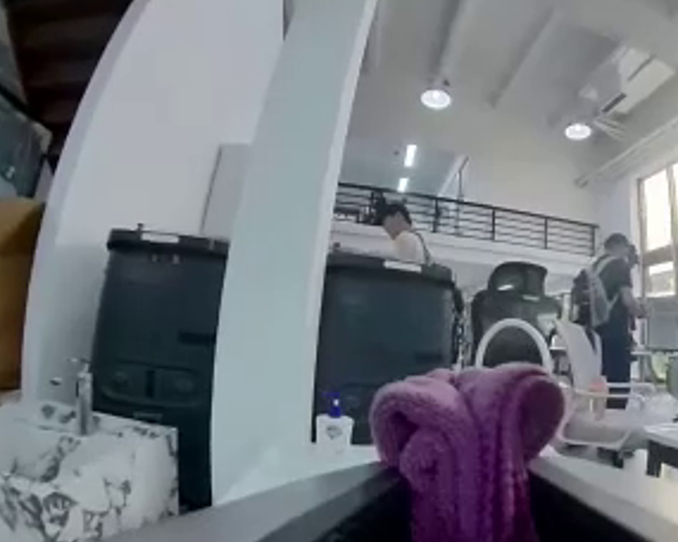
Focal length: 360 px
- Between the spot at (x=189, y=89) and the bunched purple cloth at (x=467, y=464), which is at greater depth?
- The spot at (x=189, y=89), it's more distant.
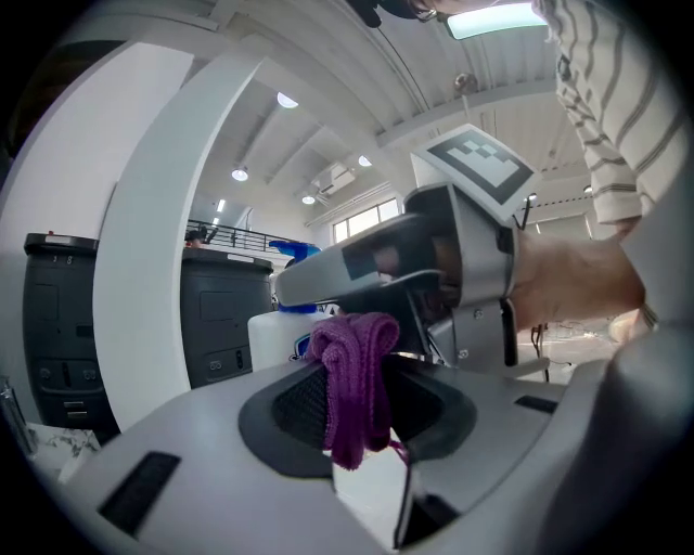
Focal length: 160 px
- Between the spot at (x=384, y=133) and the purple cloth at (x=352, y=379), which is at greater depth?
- The spot at (x=384, y=133), it's more distant.
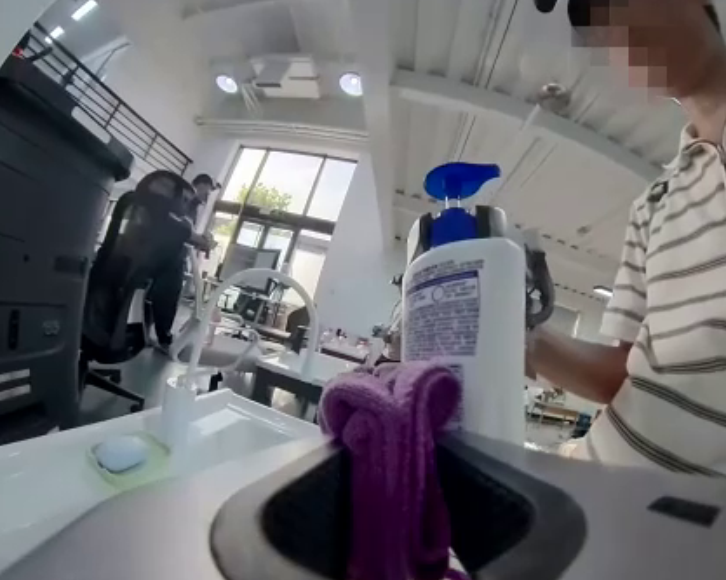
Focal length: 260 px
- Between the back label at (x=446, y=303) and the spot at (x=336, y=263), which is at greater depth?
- The spot at (x=336, y=263), it's more distant.
